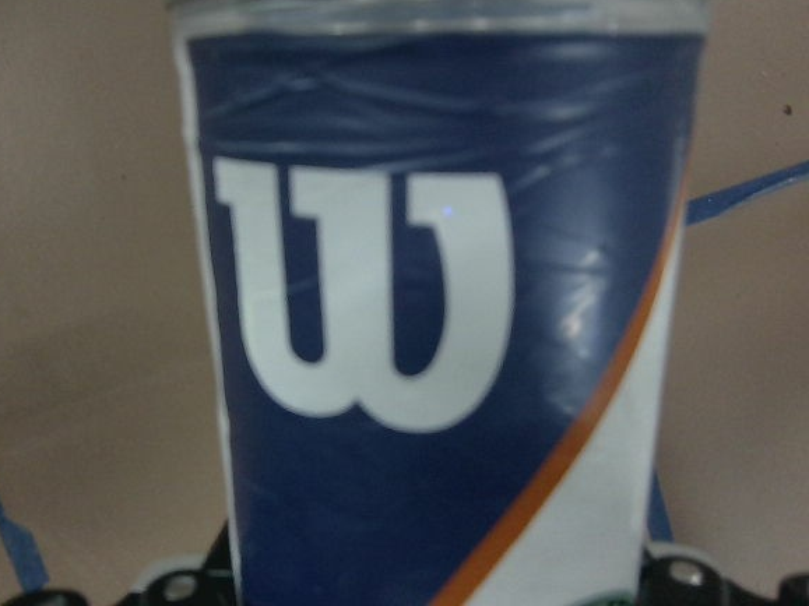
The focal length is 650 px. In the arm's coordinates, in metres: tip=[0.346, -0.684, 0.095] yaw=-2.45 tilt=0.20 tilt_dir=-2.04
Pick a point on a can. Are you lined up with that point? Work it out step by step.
Can: pixel (438, 130)
Where the gripper would land: (413, 509)
Gap right in the picture ≈ -0.006 m (as if seen from straight overhead; perspective puts the point's pixel right of the landing spot)
Gap up in the picture ≈ 0.083 m
Picture right, in the arm's axes = (cos(yaw), sin(yaw)) = (cos(-2.45), sin(-2.45)) = (-0.770, -0.638)
Picture up, in the arm's axes = (-sin(yaw), cos(yaw)) = (0.638, -0.770)
Move = gap right × picture right + gap up × picture up = -0.006 × (-0.770, -0.638) + 0.083 × (0.638, -0.770) = (0.058, -0.060) m
Target = tip + move = (0.346, -0.684) + (0.058, -0.060) = (0.404, -0.744) m
Distance to move = √(0.058² + (-0.060)²) = 0.083 m
Lined up (within 0.02 m)? 0.083 ≥ 0.02, so no
